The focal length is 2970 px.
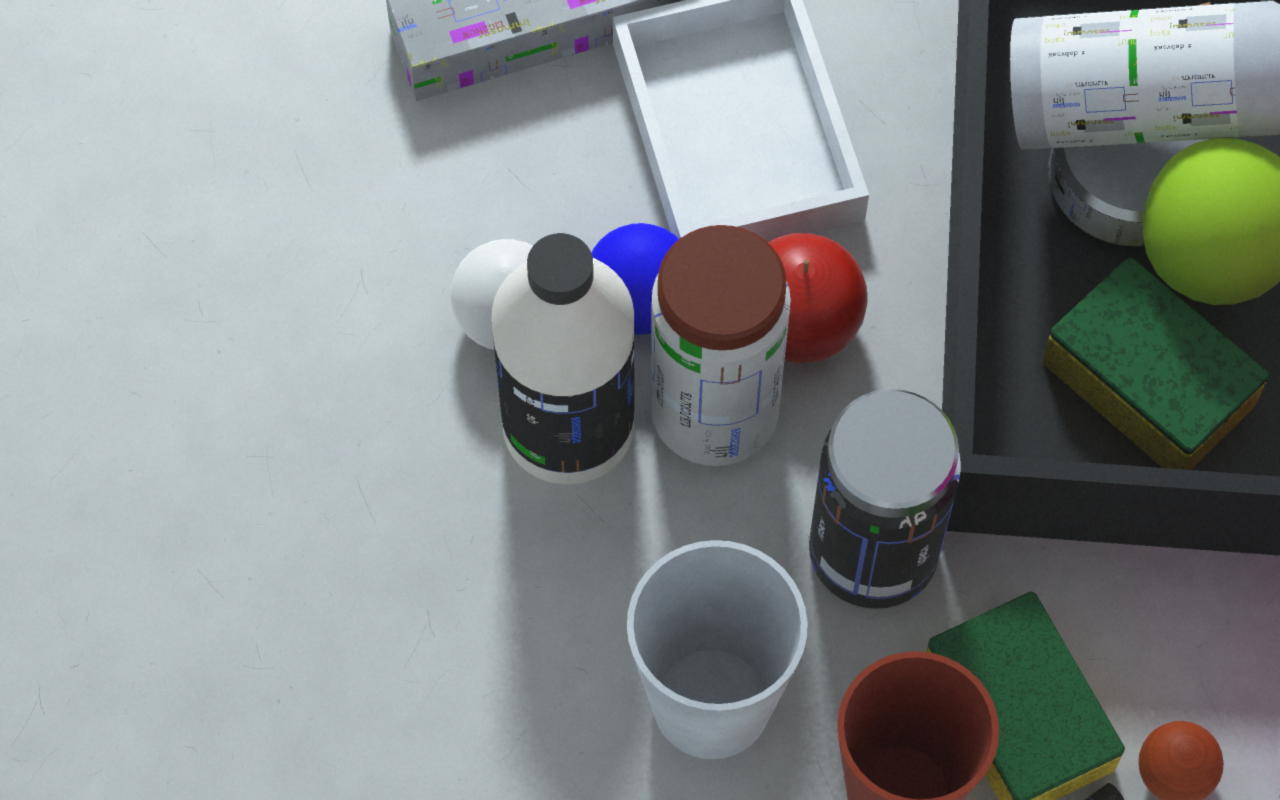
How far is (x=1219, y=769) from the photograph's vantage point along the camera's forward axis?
1396 mm

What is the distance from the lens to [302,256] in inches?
60.70

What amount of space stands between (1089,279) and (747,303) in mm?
249

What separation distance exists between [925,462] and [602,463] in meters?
0.195

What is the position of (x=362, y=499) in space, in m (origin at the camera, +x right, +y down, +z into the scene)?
(-0.139, 0.050, 1.485)

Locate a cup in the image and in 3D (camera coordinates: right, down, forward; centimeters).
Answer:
(916, 730), at (13.1, 15.7, 140.9)

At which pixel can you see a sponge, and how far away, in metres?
(1034, 702), 1.407 metres

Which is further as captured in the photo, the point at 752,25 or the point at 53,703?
the point at 752,25

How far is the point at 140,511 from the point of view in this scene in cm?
148.2

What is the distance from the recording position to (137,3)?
160.5 centimetres

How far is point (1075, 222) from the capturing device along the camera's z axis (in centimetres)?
154.0

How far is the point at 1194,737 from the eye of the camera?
139.4 cm

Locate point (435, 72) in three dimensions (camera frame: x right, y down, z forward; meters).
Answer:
(-0.108, -0.172, 1.560)

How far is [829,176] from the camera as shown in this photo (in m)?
1.558

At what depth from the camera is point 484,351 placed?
59.81 inches

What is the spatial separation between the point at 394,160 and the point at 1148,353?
0.406 m

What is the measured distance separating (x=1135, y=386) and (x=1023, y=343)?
0.245ft

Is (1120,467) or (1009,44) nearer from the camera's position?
(1120,467)

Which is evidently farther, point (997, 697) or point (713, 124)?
point (713, 124)
